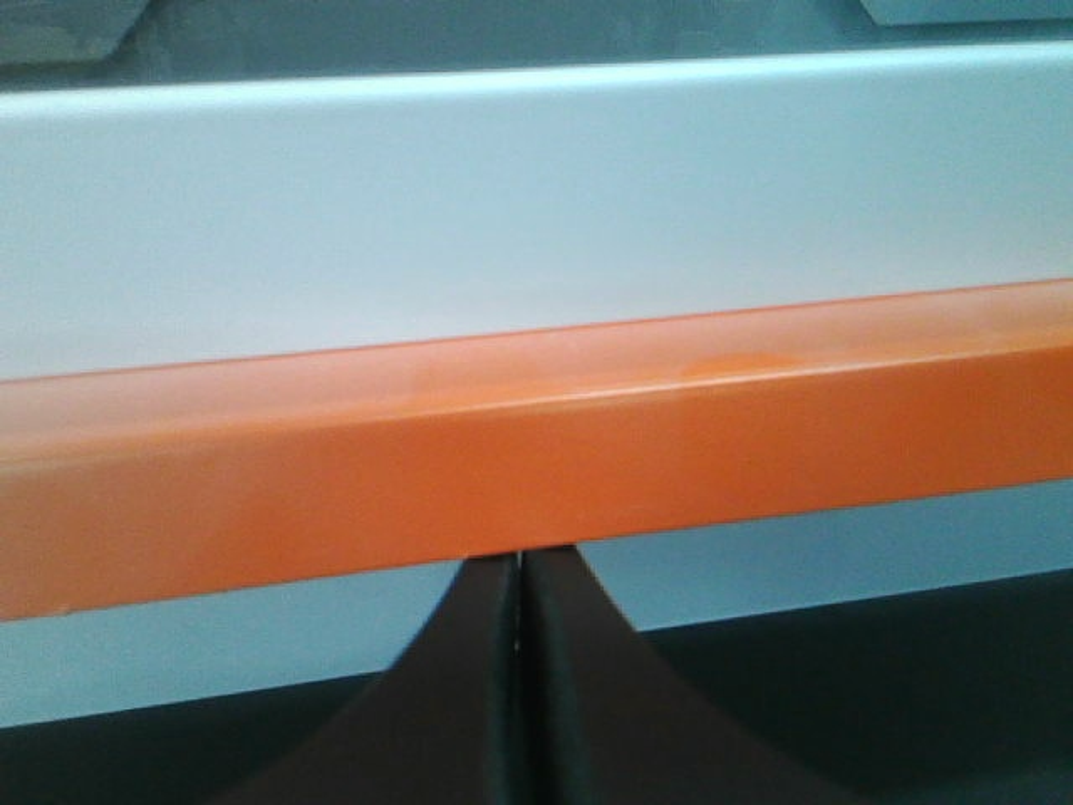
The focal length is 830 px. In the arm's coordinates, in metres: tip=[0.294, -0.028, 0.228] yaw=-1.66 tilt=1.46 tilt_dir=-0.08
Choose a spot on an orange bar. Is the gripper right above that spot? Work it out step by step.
Orange bar: at (505, 487)
Where the gripper would land: (521, 571)
Gap right in the picture ~ -0.001 m
Gap up in the picture ~ -0.007 m, ignoring height (the point only appears above the landing spot because of the viewpoint)
Picture right, in the arm's axes = (cos(yaw), sin(yaw)) = (cos(-1.66), sin(-1.66)) = (-0.089, -0.996)
Picture up, in the arm's axes = (-sin(yaw), cos(yaw)) = (0.996, -0.089)
Move = gap right * picture right + gap up * picture up = -0.001 * (-0.089, -0.996) + (-0.007) * (0.996, -0.089) = (-0.007, 0.002) m
New position = tip + move = (0.294, -0.028) + (-0.007, 0.002) = (0.287, -0.026) m
Distance to move = sqrt((-0.007)**2 + 0.002**2) = 0.007 m
Lined up (within 0.02 m)? 0.007 < 0.02, so yes
